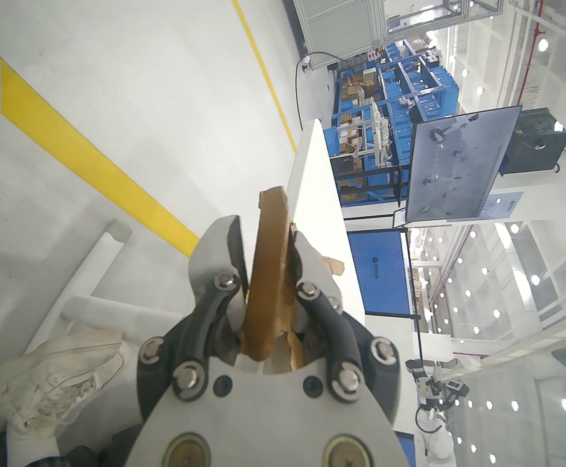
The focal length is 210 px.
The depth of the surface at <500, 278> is 3.96 meters.
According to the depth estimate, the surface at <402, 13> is 2.36 meters from the camera.
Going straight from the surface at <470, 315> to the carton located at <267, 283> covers 6.60 meters.
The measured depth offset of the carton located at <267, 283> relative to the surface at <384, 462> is 0.06 meters.
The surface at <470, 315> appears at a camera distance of 4.54 meters.
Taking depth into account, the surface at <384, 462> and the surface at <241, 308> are 0.07 meters apart.
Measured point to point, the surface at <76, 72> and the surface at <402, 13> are 3.67 meters apart.
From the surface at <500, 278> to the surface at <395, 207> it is 3.08 meters.
